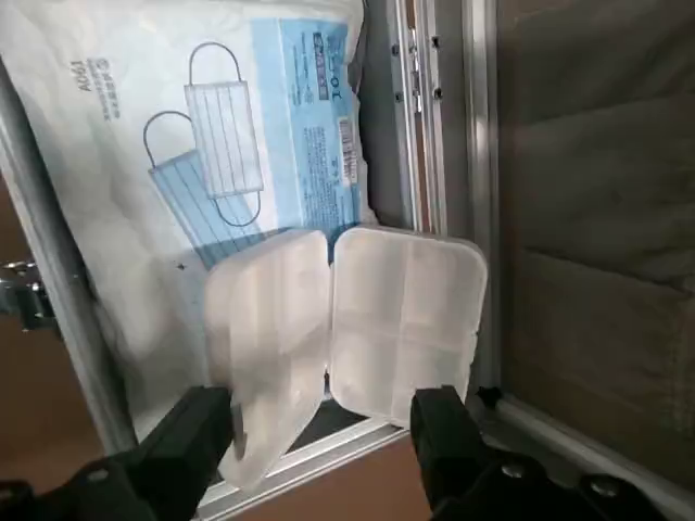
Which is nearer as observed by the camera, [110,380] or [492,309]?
[110,380]

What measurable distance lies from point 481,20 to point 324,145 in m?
0.090

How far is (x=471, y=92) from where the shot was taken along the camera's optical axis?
19.6cm

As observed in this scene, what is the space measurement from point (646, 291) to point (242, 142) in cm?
17.2

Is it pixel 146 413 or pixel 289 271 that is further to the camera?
pixel 146 413

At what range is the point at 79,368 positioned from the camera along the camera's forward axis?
156mm

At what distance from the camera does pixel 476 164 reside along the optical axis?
20.6 cm

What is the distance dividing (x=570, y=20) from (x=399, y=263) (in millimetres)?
118

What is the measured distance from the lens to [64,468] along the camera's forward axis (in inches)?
10.71

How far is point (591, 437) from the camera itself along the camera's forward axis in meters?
0.198

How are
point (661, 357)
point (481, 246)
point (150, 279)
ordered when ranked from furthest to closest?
1. point (481, 246)
2. point (150, 279)
3. point (661, 357)

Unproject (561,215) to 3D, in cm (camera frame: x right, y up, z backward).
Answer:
(9.0, 2.1, -17.8)

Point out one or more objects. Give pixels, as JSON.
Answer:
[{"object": "clear two-part box", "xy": [404, 309]}]

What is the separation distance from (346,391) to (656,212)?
159mm

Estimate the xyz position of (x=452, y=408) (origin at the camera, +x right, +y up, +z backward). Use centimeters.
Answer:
(3.0, -4.2, -12.3)

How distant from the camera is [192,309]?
201 mm

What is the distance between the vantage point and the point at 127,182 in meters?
0.173

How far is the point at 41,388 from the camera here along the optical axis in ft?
0.839
